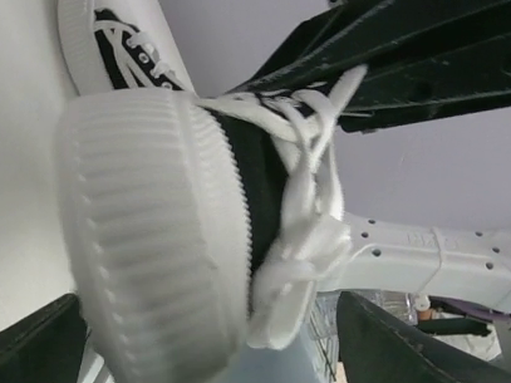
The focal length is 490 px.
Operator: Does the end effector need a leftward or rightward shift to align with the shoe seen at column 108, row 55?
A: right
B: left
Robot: B
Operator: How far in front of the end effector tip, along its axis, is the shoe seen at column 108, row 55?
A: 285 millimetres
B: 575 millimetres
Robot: A
